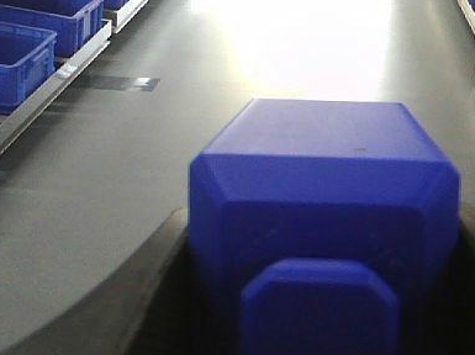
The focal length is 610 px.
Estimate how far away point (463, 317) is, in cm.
9.9
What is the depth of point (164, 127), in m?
2.237
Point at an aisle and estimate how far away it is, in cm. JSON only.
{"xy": [248, 26], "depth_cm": 331.9}
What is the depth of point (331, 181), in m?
0.094
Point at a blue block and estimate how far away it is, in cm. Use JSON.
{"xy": [320, 317], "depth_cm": 8.7}
